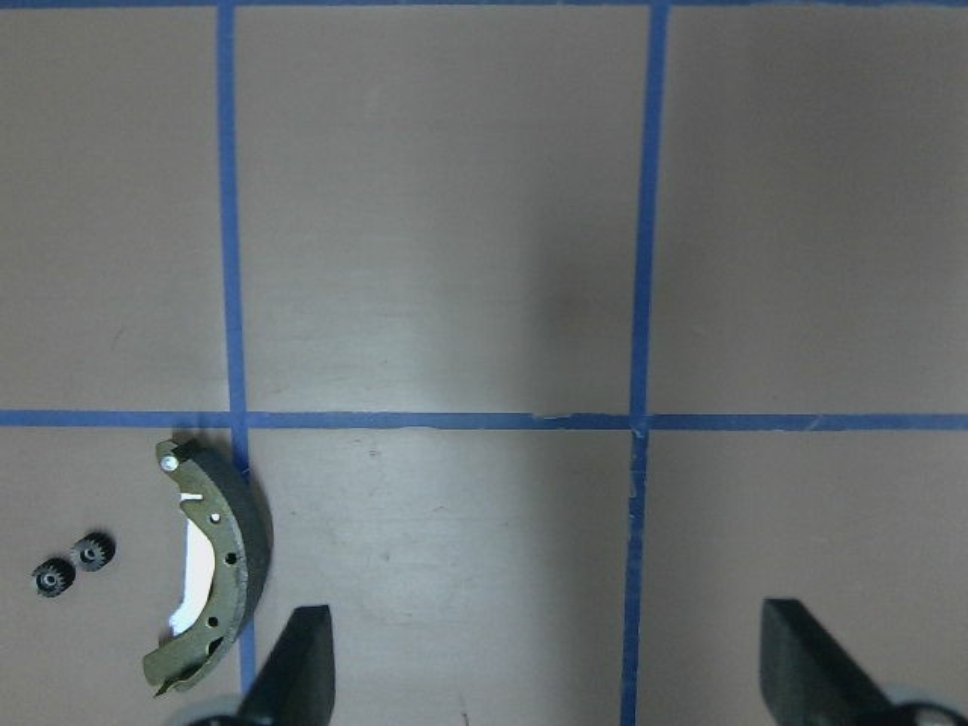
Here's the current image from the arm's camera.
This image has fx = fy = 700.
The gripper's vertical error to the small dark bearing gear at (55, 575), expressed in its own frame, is 10.2 cm down.
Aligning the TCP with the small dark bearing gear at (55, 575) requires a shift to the left.
